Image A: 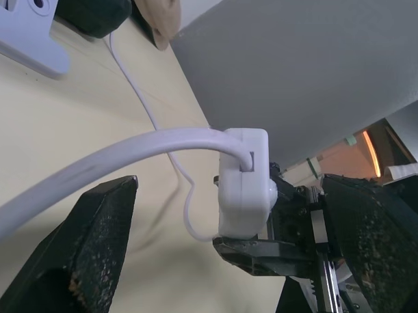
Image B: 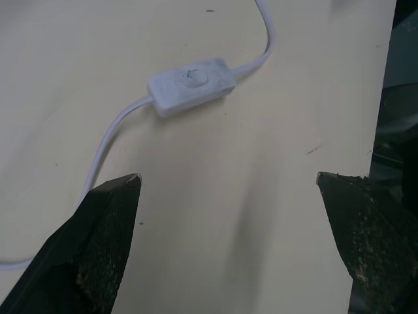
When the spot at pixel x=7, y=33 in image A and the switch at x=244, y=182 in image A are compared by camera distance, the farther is the spot at pixel x=7, y=33 in image A.
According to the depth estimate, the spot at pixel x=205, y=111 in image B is 19.3 centimetres from the camera.
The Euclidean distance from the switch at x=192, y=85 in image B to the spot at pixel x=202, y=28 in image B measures 8.4 centimetres.
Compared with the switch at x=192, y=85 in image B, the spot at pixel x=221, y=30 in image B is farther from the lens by 5.4 centimetres.
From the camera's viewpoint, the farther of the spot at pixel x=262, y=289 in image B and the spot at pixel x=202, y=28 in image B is the spot at pixel x=202, y=28 in image B.
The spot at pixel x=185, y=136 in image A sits 7.7 centimetres from the camera.
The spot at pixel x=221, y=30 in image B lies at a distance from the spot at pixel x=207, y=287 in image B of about 20.1 centimetres.
